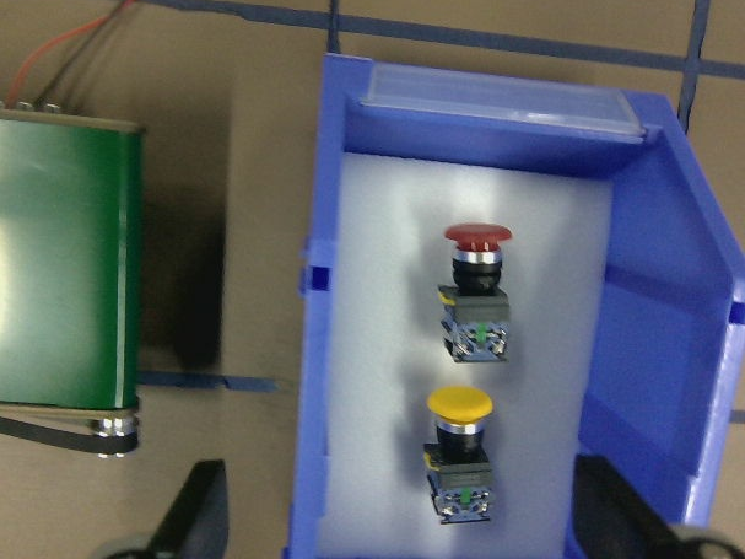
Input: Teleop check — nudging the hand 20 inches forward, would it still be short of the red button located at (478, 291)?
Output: no
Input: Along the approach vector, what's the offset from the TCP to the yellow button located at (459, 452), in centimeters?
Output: 17.5 centimeters
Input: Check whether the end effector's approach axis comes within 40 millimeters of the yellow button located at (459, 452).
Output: no
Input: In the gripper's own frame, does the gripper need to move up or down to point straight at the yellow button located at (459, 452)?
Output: down
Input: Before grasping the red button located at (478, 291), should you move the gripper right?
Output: yes
